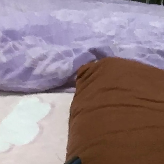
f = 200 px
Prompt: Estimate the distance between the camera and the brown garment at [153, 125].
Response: About 17.7 centimeters

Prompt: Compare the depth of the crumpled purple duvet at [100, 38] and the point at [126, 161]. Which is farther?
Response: The crumpled purple duvet at [100, 38]

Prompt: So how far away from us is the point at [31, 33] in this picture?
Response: About 59.4 centimeters

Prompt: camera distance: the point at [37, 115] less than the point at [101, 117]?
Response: No

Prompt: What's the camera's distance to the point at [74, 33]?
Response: About 58.8 centimeters

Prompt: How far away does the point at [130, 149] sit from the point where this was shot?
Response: About 15.9 centimeters

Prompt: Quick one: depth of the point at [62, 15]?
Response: About 66.7 centimeters

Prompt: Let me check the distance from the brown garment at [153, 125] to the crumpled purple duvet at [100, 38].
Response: About 41.2 centimeters

